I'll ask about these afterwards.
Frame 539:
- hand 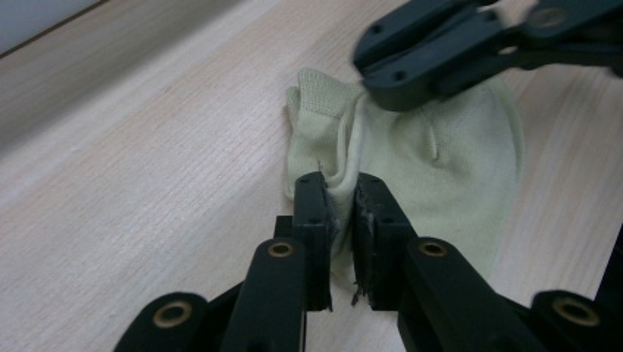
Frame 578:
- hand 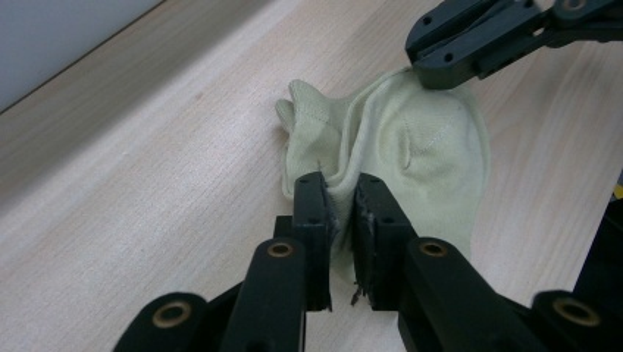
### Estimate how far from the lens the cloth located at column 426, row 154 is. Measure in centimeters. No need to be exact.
13 centimetres

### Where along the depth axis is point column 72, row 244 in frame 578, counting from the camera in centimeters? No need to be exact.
12 centimetres

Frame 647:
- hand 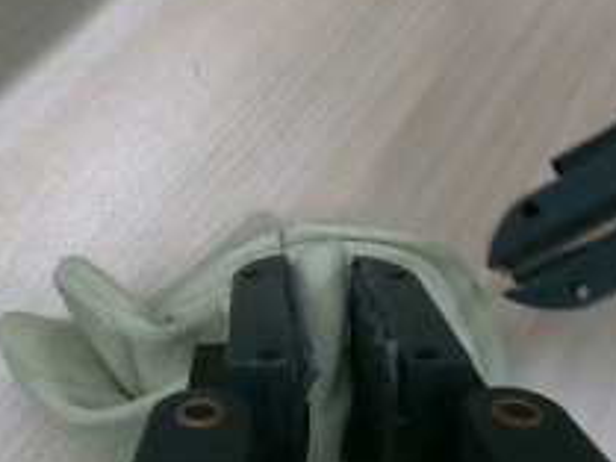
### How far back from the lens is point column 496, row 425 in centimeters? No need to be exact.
6 centimetres

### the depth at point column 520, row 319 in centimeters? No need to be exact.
15 centimetres

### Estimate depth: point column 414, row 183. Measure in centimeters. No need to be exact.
16 centimetres

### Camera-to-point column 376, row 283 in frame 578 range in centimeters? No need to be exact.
7 centimetres

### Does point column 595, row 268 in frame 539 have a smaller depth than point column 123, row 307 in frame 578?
no

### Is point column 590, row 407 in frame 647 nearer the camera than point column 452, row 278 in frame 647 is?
no

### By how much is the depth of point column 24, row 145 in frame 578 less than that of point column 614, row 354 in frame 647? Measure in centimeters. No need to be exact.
3 centimetres

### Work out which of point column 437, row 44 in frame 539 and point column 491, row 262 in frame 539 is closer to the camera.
point column 437, row 44 in frame 539

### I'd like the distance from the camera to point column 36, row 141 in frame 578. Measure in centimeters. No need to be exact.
12 centimetres

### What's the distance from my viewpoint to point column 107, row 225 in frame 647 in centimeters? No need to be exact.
14 centimetres

